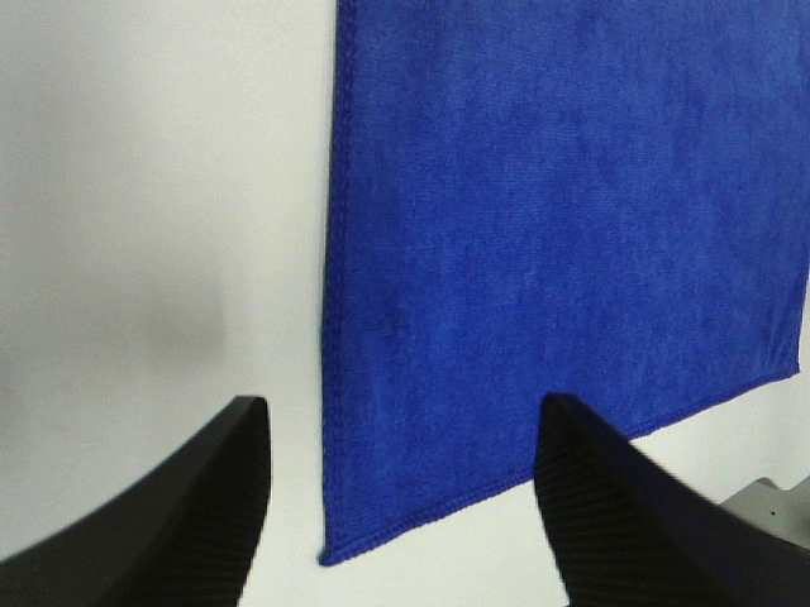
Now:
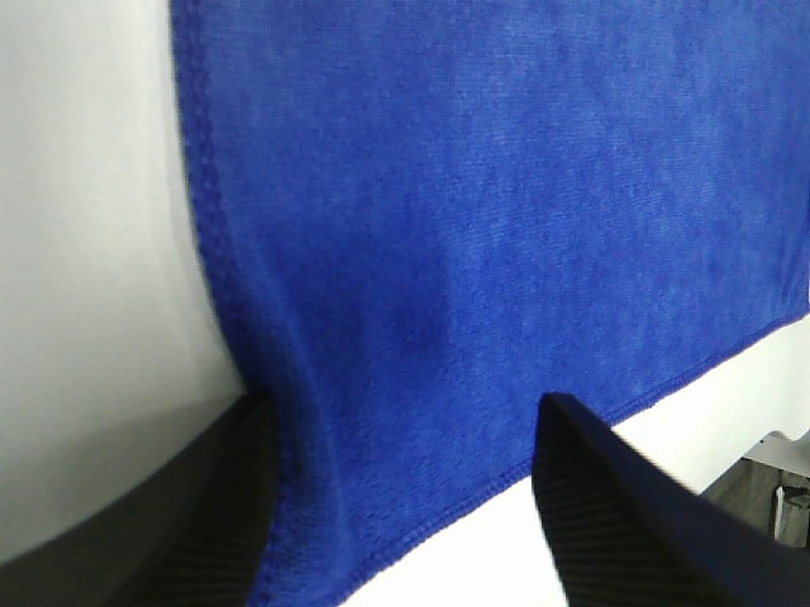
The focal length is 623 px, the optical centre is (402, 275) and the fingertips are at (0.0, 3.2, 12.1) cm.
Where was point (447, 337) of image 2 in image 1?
[488, 354]
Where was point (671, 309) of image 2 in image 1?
[667, 354]
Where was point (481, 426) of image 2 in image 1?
[510, 428]
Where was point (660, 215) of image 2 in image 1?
[659, 276]
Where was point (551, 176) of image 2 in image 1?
[571, 240]
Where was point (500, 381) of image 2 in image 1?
[526, 394]
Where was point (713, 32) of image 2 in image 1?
[706, 134]
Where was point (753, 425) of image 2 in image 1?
[743, 468]
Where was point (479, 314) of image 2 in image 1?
[512, 339]
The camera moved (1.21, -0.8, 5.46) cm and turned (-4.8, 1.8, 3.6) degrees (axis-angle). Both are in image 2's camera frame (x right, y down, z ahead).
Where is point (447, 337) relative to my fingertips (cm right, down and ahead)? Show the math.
In image 1: (488, 354)
Lens distortion: small
Without the rotation = (488, 354) rotated by (4.8, -1.8, -3.6) degrees = (471, 296)
Disparity in y = 296 - 337 = -41 px
Pixels from centre = 296 - 275 = 21 px
Depth = (focal length × move down - pixels from centre × move ahead) / disparity = (623 × (-0.8) - 21 × 5.46) / (-41) = (-498.4 - 114.66) / (-41) = -613.06 / (-41) = 15.0 cm
Right of the camera = (x - centre x) × depth / focal length = (447 - 402) × 15.0 / 623 = 1.1 cm
Down from the camera = (y - centre y) × depth / focal length = (337 - 275) × 15.0 / 623 = 1.5 cm
Offset = (right, down, depth) - fingertips = (1.1, 1.5, 15.0) - (0.0, 3.2, 12.1) = (1.1, -1.7, 2.9) cm
Would closing now pinch that exact spot? no
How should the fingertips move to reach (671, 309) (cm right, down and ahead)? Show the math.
In image 1: (667, 354)
Lens distortion: small
Without the rotation = (667, 354) rotated by (4.8, -1.8, -3.6) degrees = (645, 285)
Disparity in x = 645 - 671 = -26 px
Pixels from centre = 645 - 402 = 243 px
Depth = (focal length × move right - pixels from centre × move ahead) / disparity = (623 × 1.21 - 243 × 5.46) / (-26) = (753.83 - 1326.78) / (-26) = -572.95 / (-26) = 22.0 cm
Right of the camera = (x - centre x) × depth / focal length = (671 - 402) × 22.0 / 623 = 9.5 cm
Down from the camera = (y - centre y) × depth / focal length = (309 - 275) × 22.0 / 623 = 1.2 cm
Offset = (right, down, depth) - fingertips = (9.5, 1.2, 22.0) - (0.0, 3.2, 12.1) = (9.5, -2.0, 9.9) cm
Would closing now pinch that exact spot? no
